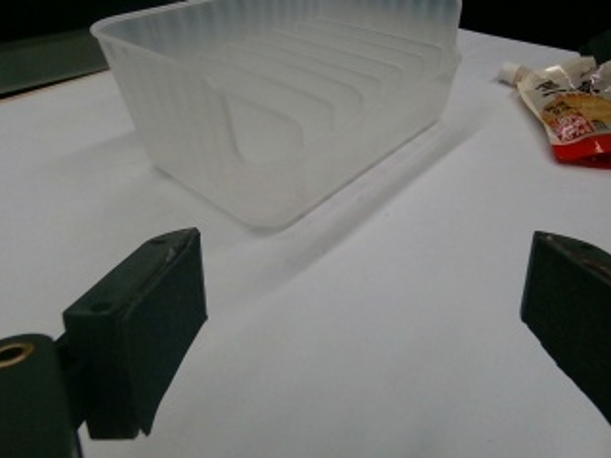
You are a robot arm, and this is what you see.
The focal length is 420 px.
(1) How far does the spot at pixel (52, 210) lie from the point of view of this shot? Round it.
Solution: approx. 26 cm
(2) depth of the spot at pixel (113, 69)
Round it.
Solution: approx. 25 cm
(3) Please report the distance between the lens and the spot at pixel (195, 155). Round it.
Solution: approx. 24 cm
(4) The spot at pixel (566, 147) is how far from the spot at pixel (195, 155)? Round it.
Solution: approx. 26 cm
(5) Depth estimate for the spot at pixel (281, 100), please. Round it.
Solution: approx. 26 cm
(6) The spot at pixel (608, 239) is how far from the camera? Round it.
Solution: approx. 24 cm
